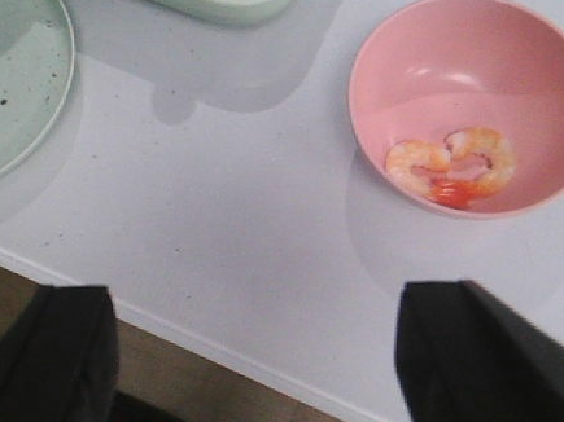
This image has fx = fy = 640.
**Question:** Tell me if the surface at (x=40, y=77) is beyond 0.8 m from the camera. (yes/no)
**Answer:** No

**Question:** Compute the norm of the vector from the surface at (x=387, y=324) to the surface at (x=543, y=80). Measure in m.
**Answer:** 0.170 m

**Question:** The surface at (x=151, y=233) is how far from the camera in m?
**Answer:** 0.390 m

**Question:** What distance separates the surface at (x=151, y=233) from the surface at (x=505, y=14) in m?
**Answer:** 0.246 m

